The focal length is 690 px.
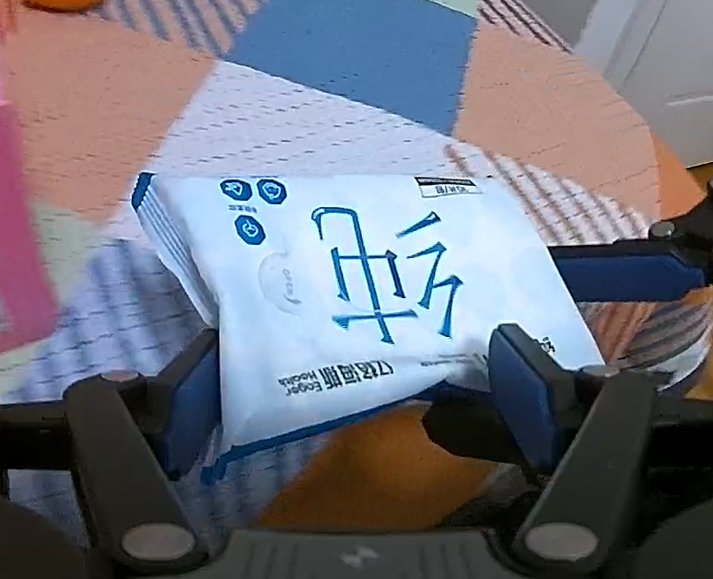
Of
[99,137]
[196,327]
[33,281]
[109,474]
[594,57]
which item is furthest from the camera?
[594,57]

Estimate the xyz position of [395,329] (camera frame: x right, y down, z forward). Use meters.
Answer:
(0.009, 0.009, 0.164)

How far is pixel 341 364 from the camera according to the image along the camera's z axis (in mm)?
154

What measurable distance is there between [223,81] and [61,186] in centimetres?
10.0

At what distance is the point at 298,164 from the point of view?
0.983ft

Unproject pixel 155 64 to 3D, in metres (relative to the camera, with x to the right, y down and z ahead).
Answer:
(-0.101, -0.110, 0.321)

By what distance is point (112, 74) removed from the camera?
0.31 meters

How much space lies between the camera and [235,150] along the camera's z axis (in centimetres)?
29.7

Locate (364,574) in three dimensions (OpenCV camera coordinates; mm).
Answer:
(1, 26, 59)

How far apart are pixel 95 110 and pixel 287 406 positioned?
0.21 m

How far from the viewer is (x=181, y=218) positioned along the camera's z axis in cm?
15.7

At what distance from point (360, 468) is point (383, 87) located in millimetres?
203

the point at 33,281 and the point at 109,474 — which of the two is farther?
the point at 33,281

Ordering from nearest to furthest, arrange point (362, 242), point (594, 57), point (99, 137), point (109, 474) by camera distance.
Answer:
point (109, 474) → point (362, 242) → point (99, 137) → point (594, 57)

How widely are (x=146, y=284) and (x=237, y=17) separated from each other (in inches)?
7.13

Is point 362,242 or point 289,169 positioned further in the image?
point 289,169

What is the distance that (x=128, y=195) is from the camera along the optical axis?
0.27 meters

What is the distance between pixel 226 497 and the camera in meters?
0.20

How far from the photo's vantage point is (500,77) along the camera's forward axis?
363 millimetres

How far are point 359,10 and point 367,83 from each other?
6.9 centimetres

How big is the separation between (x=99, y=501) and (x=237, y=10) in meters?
0.34

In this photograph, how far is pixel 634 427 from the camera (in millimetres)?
85
